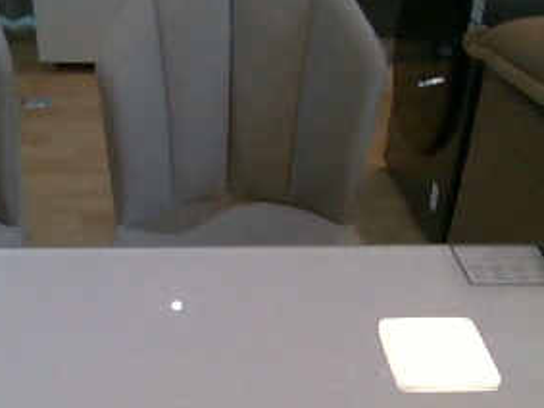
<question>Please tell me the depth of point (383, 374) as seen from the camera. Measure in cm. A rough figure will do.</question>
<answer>67 cm</answer>
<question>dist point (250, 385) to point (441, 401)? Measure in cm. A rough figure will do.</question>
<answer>16 cm</answer>
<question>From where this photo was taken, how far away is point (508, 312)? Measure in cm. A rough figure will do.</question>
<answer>77 cm</answer>
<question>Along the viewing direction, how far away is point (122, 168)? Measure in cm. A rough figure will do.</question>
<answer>129 cm</answer>
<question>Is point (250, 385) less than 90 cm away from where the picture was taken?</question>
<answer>Yes</answer>
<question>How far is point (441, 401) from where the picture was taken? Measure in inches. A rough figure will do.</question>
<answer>25 in</answer>
